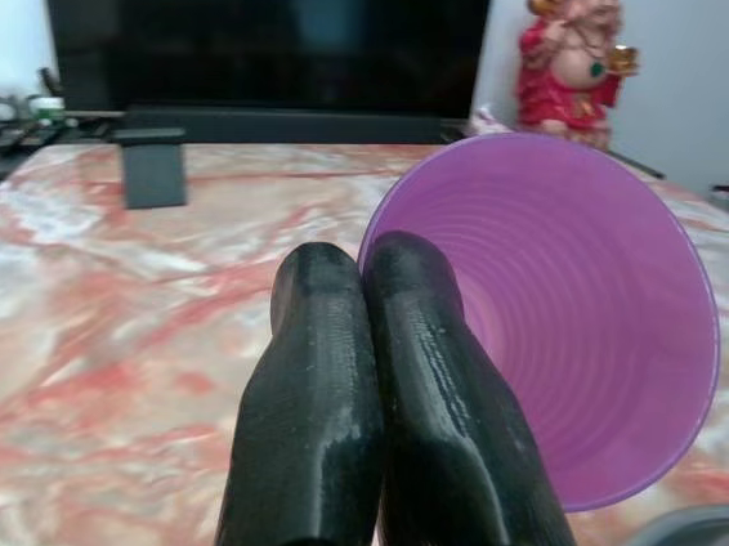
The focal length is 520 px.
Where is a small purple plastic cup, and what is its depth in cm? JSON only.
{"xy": [581, 277], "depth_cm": 13.5}
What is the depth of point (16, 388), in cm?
31.1
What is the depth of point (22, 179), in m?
0.62
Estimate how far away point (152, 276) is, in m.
0.43
